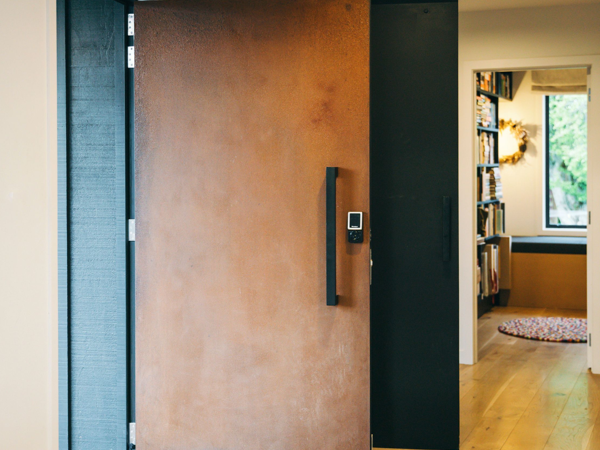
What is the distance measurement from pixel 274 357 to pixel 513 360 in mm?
2620

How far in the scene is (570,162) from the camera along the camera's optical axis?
7.79 m

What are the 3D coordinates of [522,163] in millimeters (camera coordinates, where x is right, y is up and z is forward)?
(2762, 770, 7762)

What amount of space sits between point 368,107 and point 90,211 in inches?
54.7

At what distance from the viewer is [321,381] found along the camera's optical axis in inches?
109

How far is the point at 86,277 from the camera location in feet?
9.80

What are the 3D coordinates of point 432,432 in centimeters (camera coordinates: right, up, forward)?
(62, -98, 296)

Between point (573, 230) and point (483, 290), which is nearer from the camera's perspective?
point (483, 290)

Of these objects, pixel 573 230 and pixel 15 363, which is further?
pixel 573 230

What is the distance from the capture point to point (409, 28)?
2850 millimetres

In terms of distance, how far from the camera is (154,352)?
2.88 metres

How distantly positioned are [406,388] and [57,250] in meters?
1.69

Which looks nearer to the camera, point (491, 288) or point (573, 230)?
point (491, 288)

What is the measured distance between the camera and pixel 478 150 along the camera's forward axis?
5477mm

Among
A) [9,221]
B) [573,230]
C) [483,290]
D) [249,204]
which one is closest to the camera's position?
[9,221]

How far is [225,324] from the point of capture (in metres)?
2.82

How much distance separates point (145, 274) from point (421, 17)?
5.64 feet

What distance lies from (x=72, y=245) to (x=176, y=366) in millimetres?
769

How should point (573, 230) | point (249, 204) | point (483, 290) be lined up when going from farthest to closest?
point (573, 230) → point (483, 290) → point (249, 204)

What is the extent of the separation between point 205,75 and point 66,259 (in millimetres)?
1109

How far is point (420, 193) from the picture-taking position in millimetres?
2898

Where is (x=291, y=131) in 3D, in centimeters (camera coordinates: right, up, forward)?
(-4, 41, 273)

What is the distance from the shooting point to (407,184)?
2906mm
